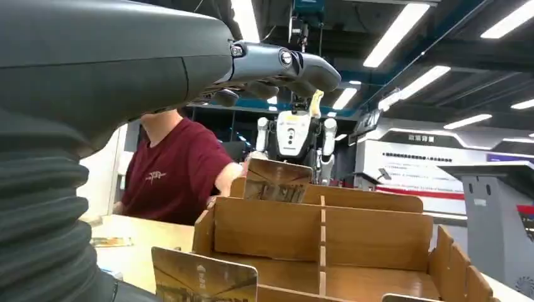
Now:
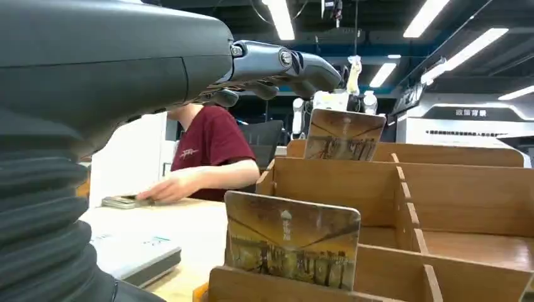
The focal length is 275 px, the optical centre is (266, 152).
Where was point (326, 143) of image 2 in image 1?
[262, 186]
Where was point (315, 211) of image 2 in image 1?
[223, 266]
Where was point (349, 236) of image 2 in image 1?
[249, 287]
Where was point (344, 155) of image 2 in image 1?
[277, 197]
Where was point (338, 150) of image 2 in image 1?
[272, 192]
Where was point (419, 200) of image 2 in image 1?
[339, 239]
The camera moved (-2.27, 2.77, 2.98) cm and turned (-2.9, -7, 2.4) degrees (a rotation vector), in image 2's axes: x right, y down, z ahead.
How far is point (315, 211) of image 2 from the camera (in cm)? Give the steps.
Match in image 1: (223, 266)
Lens distortion: small
Without the rotation = (223, 266) rotated by (2.9, 7, -2.4) degrees = (262, 250)
Parallax in x = 262 - 315 = -53 px
Pixels from centre = 262 - 266 = -4 px
Depth = (focal length * move right - pixels from centre * move ahead) / parallax = (275 * (-2.27) - (-4) * 2.98) / (-53) = (-624.25 - (-11.92)) / (-53) = -612.33 / (-53) = 11.6 cm
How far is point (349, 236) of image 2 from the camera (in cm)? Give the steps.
Match in image 1: (249, 287)
Lens distortion: small
Without the rotation = (249, 287) rotated by (2.9, 7, -2.4) degrees = (288, 270)
Parallax in x = 288 - 349 = -61 px
Pixels from centre = 288 - 266 = 22 px
Depth = (focal length * move right - pixels from centre * move ahead) / parallax = (275 * (-2.27) - 22 * 2.98) / (-61) = (-624.25 - 65.56) / (-61) = -689.81 / (-61) = 11.3 cm
